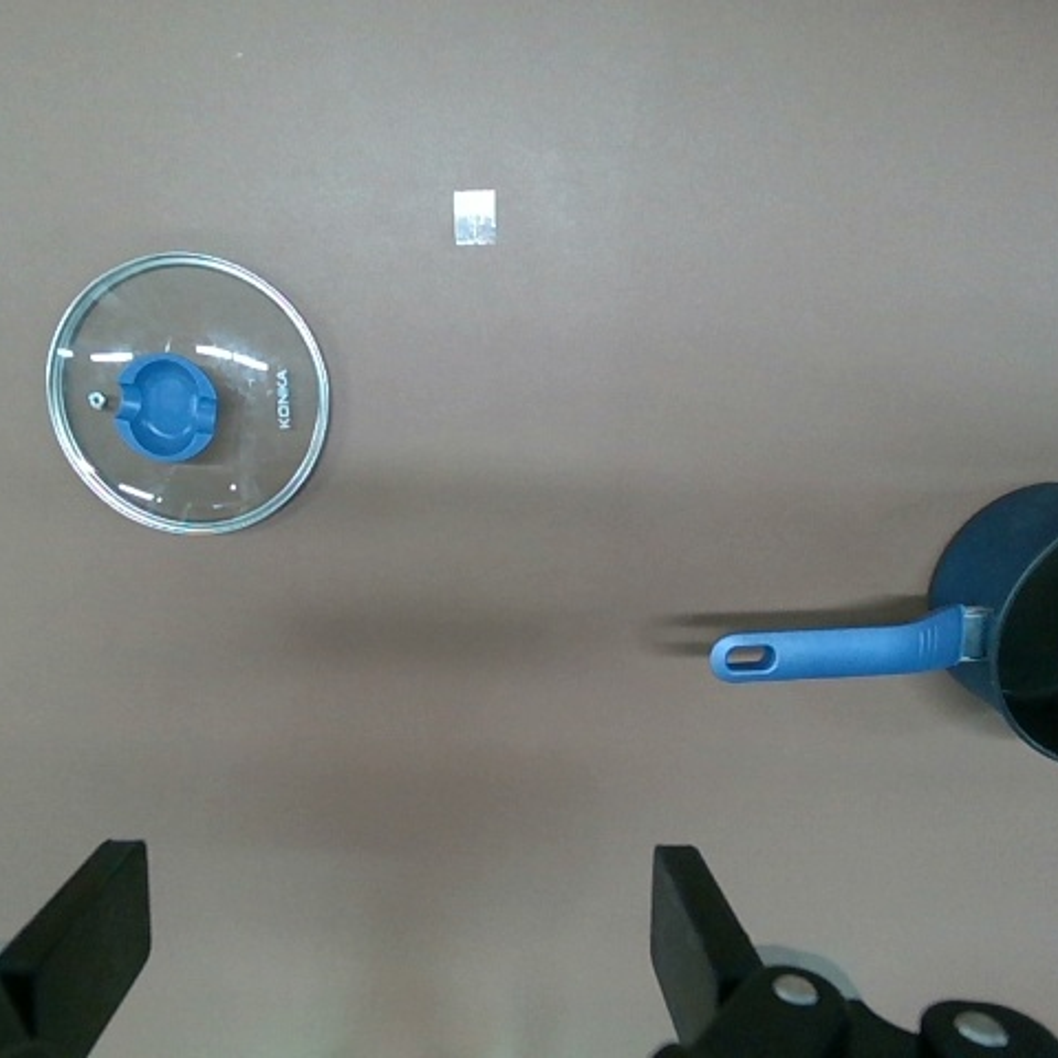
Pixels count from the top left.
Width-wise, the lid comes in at 17.0cm.
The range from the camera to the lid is 48.9cm.
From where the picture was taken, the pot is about 56.3cm away.
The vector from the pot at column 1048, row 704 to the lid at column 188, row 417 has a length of 58.0cm.
